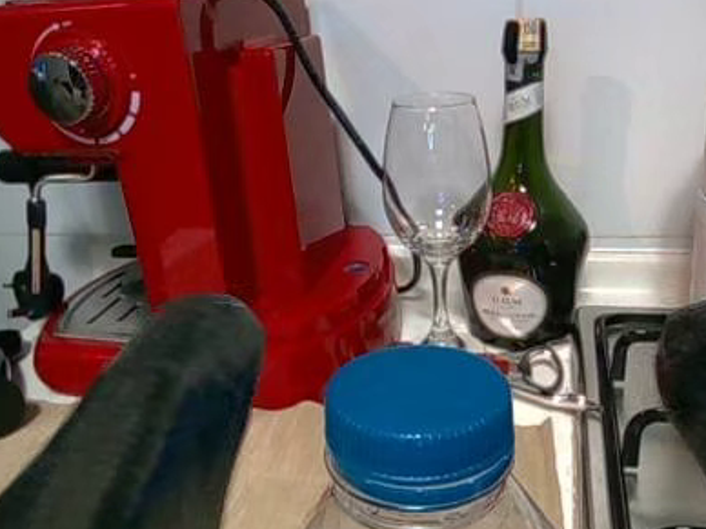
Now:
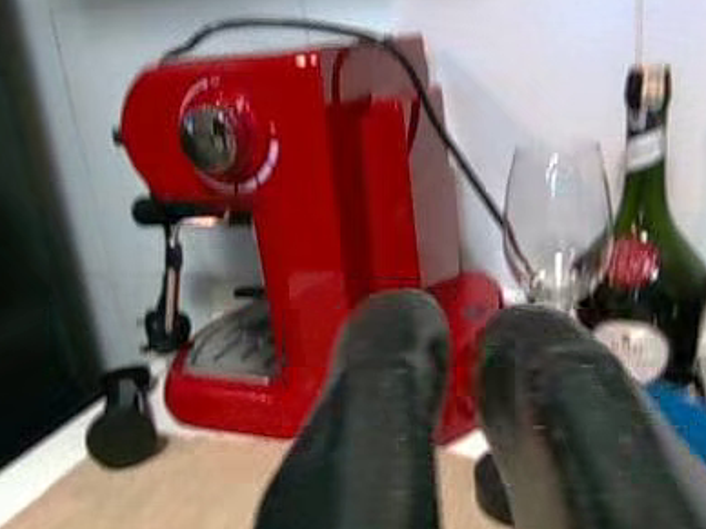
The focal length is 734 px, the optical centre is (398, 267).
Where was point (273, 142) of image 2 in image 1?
[135, 92]
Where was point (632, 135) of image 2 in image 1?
[510, 88]
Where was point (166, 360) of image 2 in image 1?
[38, 325]
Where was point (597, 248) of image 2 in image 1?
[477, 201]
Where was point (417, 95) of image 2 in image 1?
[291, 44]
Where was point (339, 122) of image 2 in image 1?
[205, 71]
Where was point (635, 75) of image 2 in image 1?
[512, 29]
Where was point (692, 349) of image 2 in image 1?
[570, 301]
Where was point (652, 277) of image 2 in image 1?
[530, 229]
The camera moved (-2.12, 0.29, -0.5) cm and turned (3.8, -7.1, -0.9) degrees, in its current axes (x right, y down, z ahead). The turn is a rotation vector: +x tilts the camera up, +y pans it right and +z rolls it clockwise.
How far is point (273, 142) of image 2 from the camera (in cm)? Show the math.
Match in image 1: (135, 92)
Lens distortion: small
Without the rotation = (135, 92) rotated by (-3.8, 7.1, 0.9) degrees = (239, 145)
Parallax in x = 239 - 273 = -34 px
Pixels from centre = 239 - 398 = -159 px
Depth = (focal length * move right - pixels from centre * move ahead) / parallax = (734 * (-2.12) - (-159) * (-0.5)) / (-34) = (-1556.08 - 79.5) / (-34) = -1635.58 / (-34) = 48.1 cm
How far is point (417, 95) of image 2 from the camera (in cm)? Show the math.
Match in image 1: (291, 44)
Lens distortion: small
Without the rotation = (291, 44) rotated by (-3.8, 7.1, 0.9) degrees = (387, 97)
Parallax in x = 387 - 417 = -30 px
Pixels from centre = 387 - 398 = -11 px
Depth = (focal length * move right - pixels from centre * move ahead) / parallax = (734 * (-2.12) - (-11) * (-0.5)) / (-30) = (-1556.08 - 5.5) / (-30) = -1561.58 / (-30) = 52.1 cm
